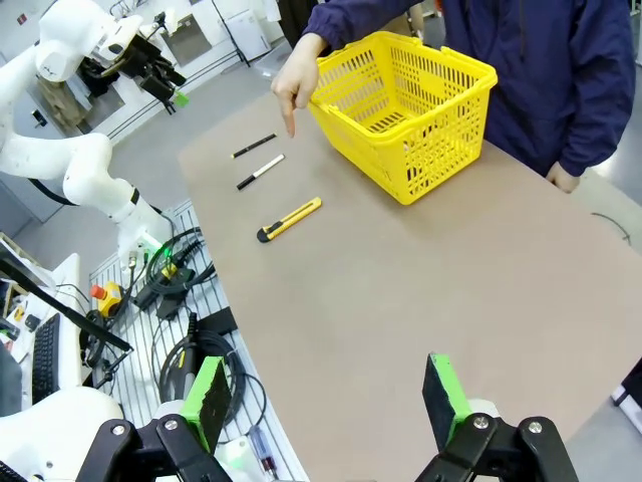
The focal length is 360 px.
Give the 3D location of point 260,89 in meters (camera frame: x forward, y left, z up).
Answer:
(3.237, 0.577, 1.546)

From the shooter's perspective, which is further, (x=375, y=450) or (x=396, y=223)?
(x=396, y=223)

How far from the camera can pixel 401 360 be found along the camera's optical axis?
1.576ft

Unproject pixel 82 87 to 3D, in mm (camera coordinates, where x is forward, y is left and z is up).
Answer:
(3185, 2676, 1835)

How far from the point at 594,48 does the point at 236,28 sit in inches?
160.86

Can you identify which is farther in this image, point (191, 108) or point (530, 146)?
point (191, 108)

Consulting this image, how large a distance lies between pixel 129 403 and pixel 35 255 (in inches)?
143.34

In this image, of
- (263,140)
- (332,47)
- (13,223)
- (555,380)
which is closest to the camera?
(555,380)

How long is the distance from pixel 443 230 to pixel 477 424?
0.521 meters

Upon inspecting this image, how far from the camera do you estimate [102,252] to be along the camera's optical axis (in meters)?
2.588

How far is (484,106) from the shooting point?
0.526 meters

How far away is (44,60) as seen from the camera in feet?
1.460

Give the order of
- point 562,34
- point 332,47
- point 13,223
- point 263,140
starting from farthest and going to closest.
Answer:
point 13,223 > point 263,140 > point 332,47 > point 562,34

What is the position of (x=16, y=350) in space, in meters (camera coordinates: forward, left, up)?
(0.949, 1.102, -0.362)

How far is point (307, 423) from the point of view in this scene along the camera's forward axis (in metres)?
0.471

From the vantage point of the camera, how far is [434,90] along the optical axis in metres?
0.653

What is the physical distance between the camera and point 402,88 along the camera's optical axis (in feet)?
2.462

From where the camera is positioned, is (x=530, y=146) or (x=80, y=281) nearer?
(x=530, y=146)

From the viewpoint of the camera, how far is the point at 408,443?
1.346ft

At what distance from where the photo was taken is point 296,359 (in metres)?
0.536

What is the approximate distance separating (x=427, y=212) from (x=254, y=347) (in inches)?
14.66

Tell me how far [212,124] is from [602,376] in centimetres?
338.1

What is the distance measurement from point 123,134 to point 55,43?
157.64 inches
